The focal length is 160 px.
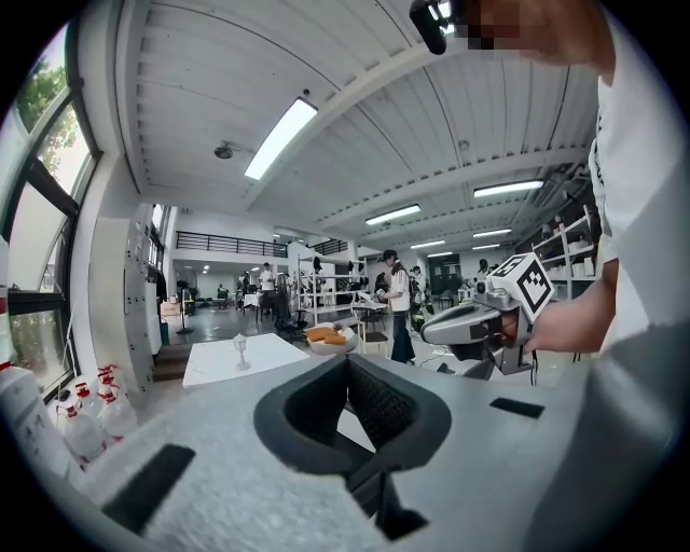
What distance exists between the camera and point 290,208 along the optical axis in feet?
10.942

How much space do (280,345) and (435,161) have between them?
2.984 metres

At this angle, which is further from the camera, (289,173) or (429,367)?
(289,173)

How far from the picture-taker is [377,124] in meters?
1.412

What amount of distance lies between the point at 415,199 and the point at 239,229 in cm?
460.5

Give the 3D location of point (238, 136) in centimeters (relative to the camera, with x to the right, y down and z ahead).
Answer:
(-119.8, -158.6, 133.5)

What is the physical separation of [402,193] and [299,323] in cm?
315.0

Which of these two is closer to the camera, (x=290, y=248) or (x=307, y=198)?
(x=307, y=198)

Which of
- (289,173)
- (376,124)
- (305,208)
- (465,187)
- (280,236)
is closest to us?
(376,124)

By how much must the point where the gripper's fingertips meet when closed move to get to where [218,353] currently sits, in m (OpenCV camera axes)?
(-0.848, 0.477, 0.763)

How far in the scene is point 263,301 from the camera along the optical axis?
3624 millimetres

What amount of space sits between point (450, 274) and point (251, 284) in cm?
606.3

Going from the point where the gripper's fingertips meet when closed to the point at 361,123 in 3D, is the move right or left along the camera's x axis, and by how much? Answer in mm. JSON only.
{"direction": "right", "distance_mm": 192}

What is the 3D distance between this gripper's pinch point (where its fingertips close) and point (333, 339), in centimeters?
279.9

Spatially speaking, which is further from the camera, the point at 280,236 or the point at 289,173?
the point at 280,236

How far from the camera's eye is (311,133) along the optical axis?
51.84 inches

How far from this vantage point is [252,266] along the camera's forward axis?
447.1cm

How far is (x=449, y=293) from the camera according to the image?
456.0cm

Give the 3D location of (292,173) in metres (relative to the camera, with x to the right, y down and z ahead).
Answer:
(-0.767, -1.539, 2.180)

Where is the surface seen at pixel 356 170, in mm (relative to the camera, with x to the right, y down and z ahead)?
(198, -1592, 2252)

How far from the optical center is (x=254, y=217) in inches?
117.70

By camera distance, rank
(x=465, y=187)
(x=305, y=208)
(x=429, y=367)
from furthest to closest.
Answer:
(x=305, y=208), (x=465, y=187), (x=429, y=367)

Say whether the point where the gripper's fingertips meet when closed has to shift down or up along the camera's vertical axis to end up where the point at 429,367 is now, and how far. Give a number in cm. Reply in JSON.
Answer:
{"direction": "down", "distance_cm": 122.1}

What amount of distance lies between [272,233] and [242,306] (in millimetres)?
2395

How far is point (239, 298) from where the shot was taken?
14.213 ft

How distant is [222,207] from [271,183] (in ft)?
3.530

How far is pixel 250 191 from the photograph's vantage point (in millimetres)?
2391
